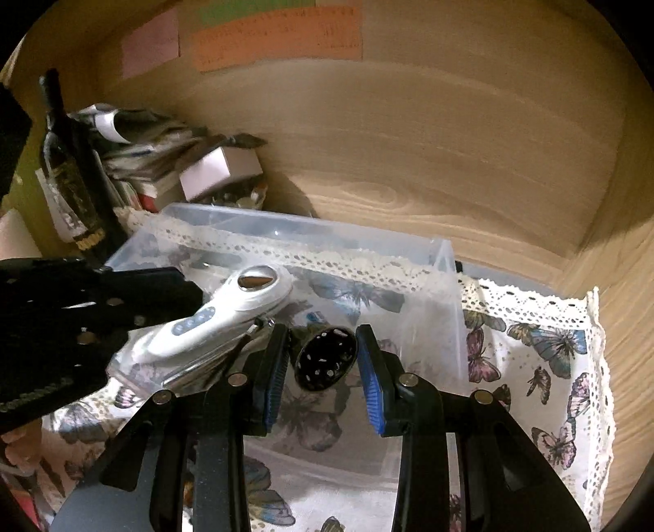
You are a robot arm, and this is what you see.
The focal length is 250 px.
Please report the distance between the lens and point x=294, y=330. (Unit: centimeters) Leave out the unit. 11.4
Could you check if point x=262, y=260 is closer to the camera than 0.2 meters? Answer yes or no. no
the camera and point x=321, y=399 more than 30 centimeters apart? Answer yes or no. no
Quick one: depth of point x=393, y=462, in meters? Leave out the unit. 0.126
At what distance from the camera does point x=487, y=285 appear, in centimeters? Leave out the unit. 21.6
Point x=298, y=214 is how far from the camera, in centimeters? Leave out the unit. 32.3
